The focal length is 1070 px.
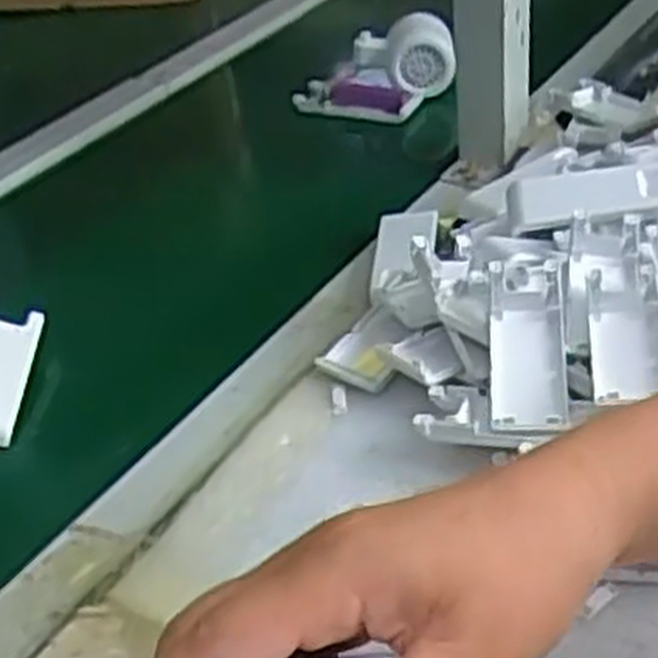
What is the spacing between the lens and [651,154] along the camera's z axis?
672mm

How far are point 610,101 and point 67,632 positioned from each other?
570mm

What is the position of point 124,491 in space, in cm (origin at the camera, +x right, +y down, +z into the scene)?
(-10.3, 8.3, 54.7)

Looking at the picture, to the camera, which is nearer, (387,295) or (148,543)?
(148,543)

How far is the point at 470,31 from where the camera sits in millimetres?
902

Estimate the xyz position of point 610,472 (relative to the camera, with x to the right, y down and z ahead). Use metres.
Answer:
(0.079, 0.040, 0.292)

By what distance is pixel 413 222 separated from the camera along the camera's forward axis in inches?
28.60

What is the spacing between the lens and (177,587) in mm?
491

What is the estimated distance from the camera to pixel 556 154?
2.421 feet

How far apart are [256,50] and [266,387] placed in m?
0.608

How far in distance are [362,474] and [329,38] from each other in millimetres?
812

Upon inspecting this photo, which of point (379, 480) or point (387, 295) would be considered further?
point (387, 295)

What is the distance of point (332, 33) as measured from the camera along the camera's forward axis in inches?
48.80

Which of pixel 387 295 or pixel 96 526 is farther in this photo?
pixel 387 295

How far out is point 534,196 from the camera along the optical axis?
0.643 metres

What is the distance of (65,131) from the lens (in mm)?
910

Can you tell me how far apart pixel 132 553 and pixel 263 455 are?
84mm

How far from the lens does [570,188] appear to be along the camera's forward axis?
643 mm

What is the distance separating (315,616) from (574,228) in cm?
40.5

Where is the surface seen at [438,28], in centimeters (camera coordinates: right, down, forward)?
(9.3, -25.0, 91.6)

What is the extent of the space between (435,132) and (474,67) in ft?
0.209
